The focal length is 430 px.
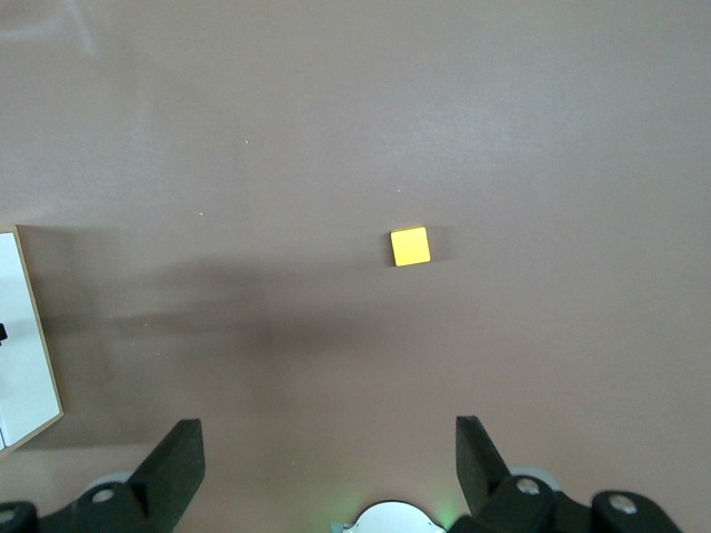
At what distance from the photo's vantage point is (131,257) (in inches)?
27.97

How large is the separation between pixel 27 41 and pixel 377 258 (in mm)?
640

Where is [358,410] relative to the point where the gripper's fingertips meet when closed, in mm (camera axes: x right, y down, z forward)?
(11, 178, 555)

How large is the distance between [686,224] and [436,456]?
523 millimetres

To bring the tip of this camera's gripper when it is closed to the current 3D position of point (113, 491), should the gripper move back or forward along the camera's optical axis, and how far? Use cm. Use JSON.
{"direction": "back", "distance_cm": 5.9}

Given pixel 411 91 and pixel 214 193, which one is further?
pixel 214 193

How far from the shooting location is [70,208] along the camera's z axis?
70.6cm

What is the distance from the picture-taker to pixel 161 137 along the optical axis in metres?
0.67

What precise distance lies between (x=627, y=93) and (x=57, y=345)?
99.8 centimetres

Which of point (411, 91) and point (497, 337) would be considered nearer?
point (411, 91)

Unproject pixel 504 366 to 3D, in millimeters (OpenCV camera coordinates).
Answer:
(233, 157, 681)

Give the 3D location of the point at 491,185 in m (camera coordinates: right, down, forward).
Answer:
(0.197, -0.122, 0.634)

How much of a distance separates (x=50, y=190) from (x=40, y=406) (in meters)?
0.37

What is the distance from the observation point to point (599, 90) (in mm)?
597

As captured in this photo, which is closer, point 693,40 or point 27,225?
point 693,40

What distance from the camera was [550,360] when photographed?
2.203ft

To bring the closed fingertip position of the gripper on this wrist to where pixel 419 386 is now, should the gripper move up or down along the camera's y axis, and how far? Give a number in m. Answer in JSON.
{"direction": "down", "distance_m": 0.134}

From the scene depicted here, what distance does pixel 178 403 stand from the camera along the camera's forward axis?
29.53 inches

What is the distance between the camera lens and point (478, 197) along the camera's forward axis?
639 mm

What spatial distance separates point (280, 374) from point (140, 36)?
1.879ft

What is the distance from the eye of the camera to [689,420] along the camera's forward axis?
667 mm

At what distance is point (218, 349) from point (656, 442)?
28.57 inches

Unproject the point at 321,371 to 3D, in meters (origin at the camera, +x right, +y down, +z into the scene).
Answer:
(-0.061, 0.171, 0.713)

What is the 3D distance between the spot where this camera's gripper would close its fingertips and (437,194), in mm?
526

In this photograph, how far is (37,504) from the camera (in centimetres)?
81.8
